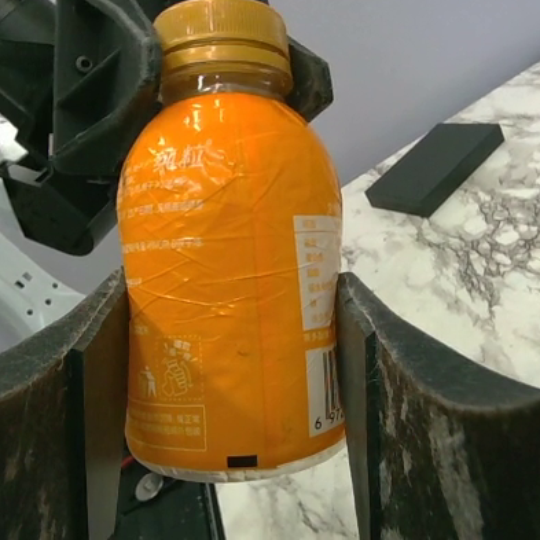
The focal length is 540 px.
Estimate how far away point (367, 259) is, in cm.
62.7
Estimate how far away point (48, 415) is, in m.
0.076
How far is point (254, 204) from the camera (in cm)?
12.0
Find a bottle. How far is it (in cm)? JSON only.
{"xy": [228, 193], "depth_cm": 11.9}
